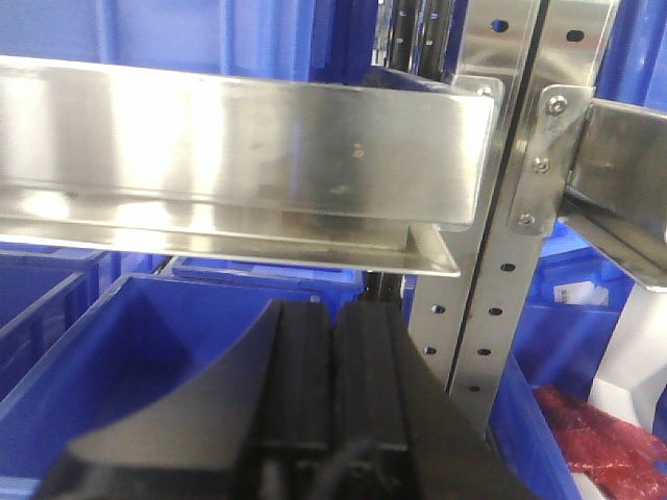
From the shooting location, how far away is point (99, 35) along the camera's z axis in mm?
255

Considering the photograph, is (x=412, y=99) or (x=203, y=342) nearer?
(x=412, y=99)

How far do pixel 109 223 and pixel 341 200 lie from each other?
0.433ft

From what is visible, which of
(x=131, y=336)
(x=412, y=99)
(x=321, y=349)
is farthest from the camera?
(x=131, y=336)

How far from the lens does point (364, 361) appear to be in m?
0.096

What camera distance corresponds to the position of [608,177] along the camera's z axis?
0.363m

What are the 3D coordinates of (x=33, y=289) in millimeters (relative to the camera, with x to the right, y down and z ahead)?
(-500, 107, 908)

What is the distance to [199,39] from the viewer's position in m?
0.259

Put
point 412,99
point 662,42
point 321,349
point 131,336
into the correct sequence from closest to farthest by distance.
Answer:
point 321,349 → point 412,99 → point 662,42 → point 131,336

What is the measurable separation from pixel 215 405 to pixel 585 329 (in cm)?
104.1

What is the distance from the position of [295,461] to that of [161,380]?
0.913 metres

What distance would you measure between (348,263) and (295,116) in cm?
8.7

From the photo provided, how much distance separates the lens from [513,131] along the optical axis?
39.3 cm

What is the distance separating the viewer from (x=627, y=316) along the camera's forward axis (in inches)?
37.22

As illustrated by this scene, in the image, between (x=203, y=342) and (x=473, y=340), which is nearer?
(x=473, y=340)

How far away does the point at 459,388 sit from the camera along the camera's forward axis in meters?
0.511

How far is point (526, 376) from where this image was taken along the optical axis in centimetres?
99.9

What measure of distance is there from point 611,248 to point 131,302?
810 mm

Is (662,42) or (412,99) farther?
(662,42)

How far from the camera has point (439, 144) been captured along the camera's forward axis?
0.860 ft

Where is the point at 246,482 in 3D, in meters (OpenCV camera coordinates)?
(-0.009, 0.031, 0.063)

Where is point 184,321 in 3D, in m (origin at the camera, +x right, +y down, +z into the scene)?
(-0.250, 0.174, 0.957)
